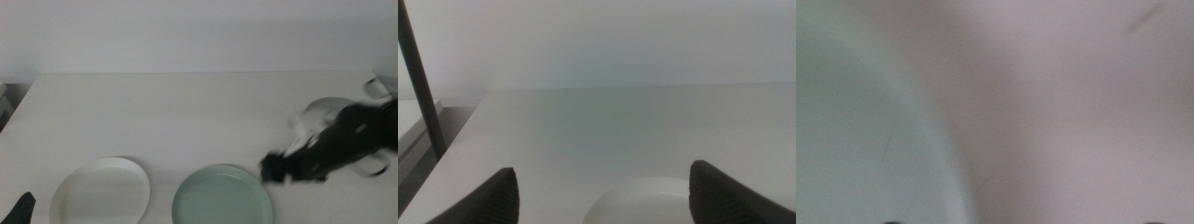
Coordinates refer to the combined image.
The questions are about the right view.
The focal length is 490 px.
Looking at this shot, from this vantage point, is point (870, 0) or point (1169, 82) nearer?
point (1169, 82)

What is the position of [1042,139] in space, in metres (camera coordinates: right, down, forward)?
(0.018, 0.010, 0.182)

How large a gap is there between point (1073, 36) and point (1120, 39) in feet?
0.054

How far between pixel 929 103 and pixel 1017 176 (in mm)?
44

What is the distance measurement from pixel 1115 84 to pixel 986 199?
0.065m

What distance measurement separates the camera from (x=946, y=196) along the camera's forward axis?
18.8 cm

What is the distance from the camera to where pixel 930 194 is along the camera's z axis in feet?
0.620

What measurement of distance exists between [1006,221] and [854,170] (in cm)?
6.4

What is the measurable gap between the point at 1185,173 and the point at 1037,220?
0.055m

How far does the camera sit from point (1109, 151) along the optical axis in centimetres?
17.6

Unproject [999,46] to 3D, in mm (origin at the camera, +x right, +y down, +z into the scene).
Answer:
(2, -24, 185)

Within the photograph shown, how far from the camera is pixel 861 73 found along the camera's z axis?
0.196 meters

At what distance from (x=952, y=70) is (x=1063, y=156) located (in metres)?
0.054

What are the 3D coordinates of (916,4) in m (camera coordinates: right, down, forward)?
(-0.031, -0.042, 0.193)

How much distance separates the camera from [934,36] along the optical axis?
0.191 m

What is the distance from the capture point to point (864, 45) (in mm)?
197

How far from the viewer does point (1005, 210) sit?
18.6 centimetres

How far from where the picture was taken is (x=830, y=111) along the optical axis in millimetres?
198

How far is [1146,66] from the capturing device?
0.565ft

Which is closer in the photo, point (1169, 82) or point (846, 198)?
point (1169, 82)
